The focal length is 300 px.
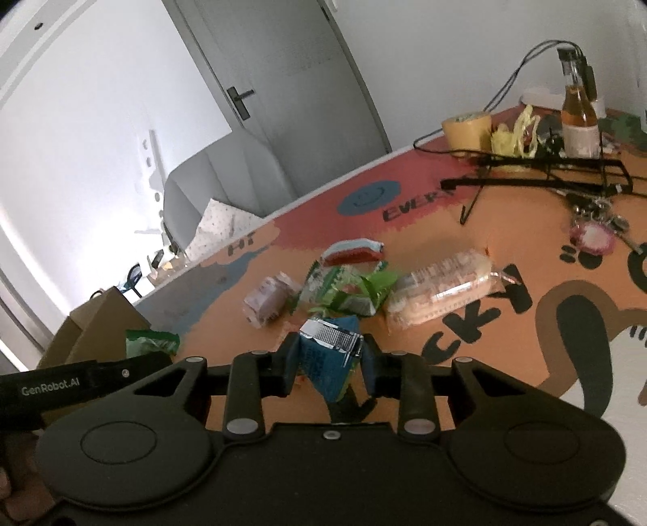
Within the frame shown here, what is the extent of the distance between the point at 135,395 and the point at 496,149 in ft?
1.352

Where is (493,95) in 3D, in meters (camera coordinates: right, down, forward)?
(0.507, -0.540, 0.737)

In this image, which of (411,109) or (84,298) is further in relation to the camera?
(84,298)

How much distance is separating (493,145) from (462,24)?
689 mm

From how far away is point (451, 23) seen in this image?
669 mm

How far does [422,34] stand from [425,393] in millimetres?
1239

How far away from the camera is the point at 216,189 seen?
3.395 ft

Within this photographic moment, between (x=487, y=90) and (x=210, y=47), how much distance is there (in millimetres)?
1572

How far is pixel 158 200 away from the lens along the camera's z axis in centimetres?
167.8

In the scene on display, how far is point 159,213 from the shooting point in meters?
1.705

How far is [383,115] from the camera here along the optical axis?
1729mm

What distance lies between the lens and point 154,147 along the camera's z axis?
5.126ft

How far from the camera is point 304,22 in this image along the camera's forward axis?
1.405 m

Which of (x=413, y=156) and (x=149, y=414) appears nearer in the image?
(x=149, y=414)

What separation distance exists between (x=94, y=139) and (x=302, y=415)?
219.2 centimetres

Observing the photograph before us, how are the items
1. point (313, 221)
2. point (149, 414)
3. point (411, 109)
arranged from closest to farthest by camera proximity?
point (149, 414), point (313, 221), point (411, 109)

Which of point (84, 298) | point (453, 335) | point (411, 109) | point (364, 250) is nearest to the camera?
point (453, 335)

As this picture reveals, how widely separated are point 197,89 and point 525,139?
1.843m

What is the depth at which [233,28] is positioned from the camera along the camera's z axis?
1332 millimetres

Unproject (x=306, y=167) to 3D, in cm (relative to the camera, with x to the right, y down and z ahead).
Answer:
(-16.5, -65.4, 189.6)

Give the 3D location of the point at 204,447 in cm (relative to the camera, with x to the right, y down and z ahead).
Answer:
(-2.5, 3.4, 4.7)

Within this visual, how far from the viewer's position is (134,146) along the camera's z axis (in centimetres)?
152.6
